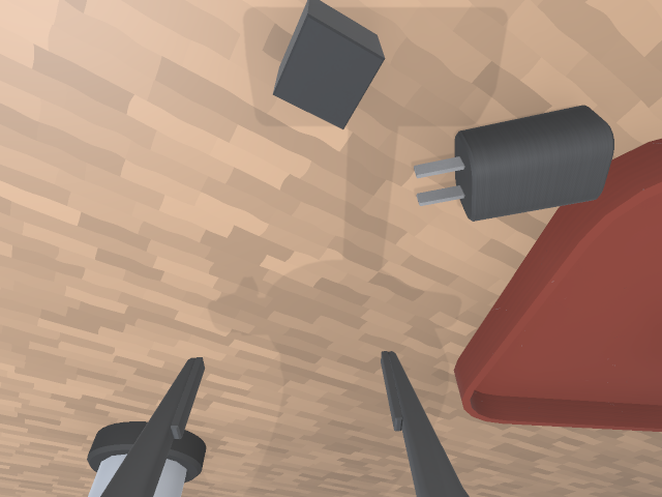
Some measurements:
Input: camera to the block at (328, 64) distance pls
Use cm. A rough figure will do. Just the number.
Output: 11
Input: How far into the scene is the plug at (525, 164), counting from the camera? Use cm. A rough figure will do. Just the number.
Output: 13
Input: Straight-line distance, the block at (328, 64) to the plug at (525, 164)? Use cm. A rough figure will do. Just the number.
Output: 7
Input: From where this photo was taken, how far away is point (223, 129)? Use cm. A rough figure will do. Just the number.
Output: 15
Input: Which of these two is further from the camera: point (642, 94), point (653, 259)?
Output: point (653, 259)
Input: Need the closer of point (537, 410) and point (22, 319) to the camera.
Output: point (22, 319)
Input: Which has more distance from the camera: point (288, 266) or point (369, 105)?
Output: point (288, 266)
